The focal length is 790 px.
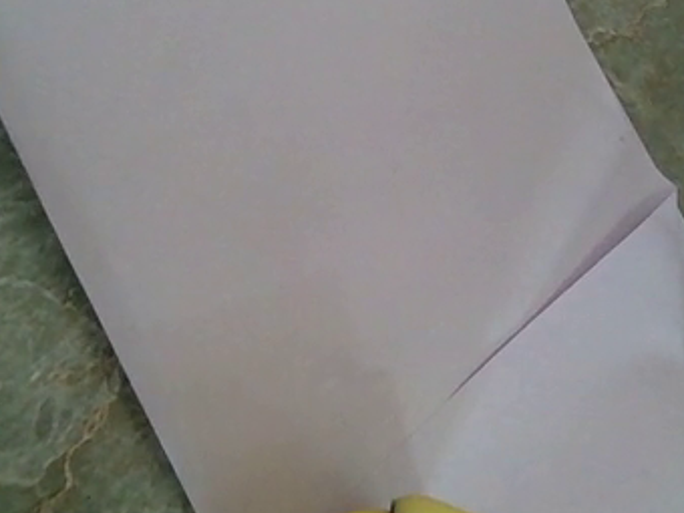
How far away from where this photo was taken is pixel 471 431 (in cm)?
10.6

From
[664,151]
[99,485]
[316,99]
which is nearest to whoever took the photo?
[99,485]

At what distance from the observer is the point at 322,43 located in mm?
111

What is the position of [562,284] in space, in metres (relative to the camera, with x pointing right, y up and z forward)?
(0.034, -0.004, 0.119)

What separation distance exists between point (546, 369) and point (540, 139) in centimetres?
3.7

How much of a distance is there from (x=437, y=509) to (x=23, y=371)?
0.155ft

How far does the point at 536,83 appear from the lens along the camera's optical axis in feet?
0.421

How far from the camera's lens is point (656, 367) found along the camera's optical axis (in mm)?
122

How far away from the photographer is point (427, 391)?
10.4 cm

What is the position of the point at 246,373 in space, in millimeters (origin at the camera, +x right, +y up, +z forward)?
(-11, -14, 95)

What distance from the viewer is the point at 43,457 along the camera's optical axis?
8.5 centimetres

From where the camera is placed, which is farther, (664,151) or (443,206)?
(664,151)

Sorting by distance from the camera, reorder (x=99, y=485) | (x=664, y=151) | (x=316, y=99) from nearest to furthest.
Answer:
(x=99, y=485)
(x=316, y=99)
(x=664, y=151)

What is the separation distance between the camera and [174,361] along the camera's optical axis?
0.092 m

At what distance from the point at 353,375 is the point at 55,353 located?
0.035 metres

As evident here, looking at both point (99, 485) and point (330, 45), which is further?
point (330, 45)

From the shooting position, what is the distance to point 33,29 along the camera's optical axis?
95mm

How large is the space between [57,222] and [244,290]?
0.023 metres

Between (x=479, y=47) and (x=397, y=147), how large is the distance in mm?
26

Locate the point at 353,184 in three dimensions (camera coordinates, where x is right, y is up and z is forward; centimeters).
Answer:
(0.2, 1.0, 10.8)

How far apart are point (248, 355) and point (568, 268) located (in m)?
0.053

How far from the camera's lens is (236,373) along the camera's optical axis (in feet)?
0.311
